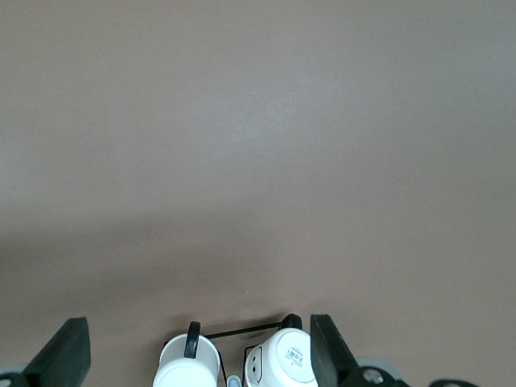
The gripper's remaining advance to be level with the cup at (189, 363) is 329 millimeters.
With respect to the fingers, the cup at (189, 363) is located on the left.
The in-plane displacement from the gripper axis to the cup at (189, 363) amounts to 36 millimeters left and 225 millimeters down.
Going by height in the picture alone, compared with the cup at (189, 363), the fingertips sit higher.
